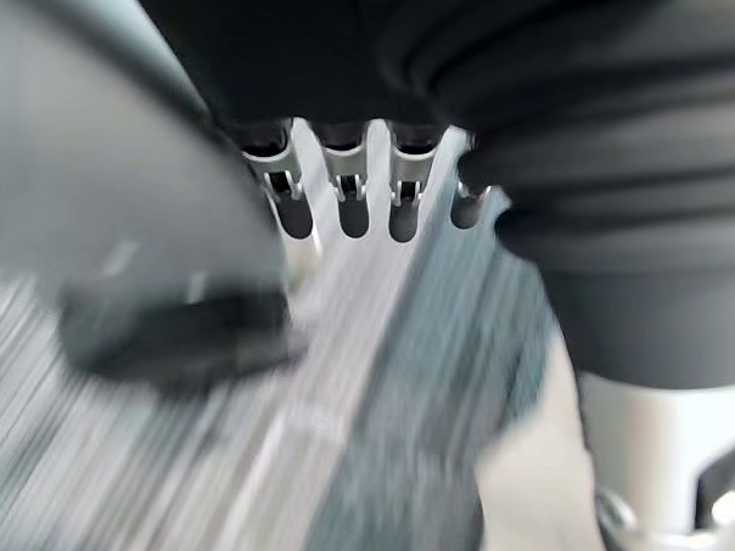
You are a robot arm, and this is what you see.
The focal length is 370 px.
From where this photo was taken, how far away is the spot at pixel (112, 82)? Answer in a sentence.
Looking through the camera, the spot at pixel (112, 82) is about 0.092 meters away.
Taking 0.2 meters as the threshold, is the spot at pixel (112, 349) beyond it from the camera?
nope
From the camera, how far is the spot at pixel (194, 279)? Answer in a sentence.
The camera sees the spot at pixel (194, 279) at a depth of 0.149 meters.
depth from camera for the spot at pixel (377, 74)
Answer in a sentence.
Seen from the camera, the spot at pixel (377, 74) lies at a depth of 0.068 meters.
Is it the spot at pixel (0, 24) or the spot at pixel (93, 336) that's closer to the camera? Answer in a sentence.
When the spot at pixel (0, 24) and the spot at pixel (93, 336) are compared by distance to the camera, the closer is the spot at pixel (0, 24).
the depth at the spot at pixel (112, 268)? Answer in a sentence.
The distance from the camera to the spot at pixel (112, 268) comes out to 0.124 meters.
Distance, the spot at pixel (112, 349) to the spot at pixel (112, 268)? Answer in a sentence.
A straight line from the spot at pixel (112, 349) to the spot at pixel (112, 268) would be 0.058 meters long.
